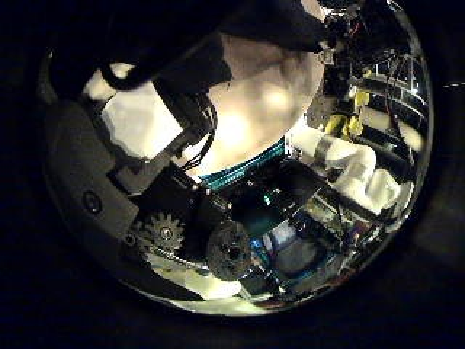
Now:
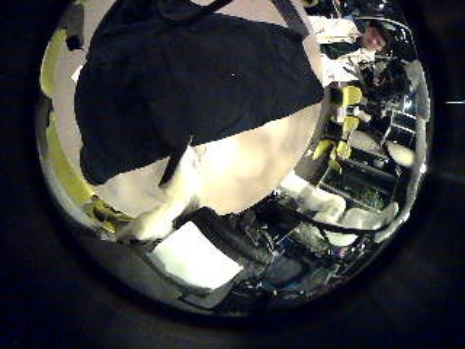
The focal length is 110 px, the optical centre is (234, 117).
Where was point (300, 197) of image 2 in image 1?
[316, 151]
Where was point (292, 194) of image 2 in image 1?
[307, 148]
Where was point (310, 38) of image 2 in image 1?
out of view
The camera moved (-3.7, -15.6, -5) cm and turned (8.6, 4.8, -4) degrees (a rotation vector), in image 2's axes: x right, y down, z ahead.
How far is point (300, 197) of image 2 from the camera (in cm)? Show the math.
Same point in image 1: (316, 151)
Lens distortion: too large to triangulate
Estimated depth ≈ 34.0 cm
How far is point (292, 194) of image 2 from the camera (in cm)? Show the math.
Same point in image 1: (307, 148)
Lens distortion: too large to triangulate
Estimated depth ≈ 37.3 cm
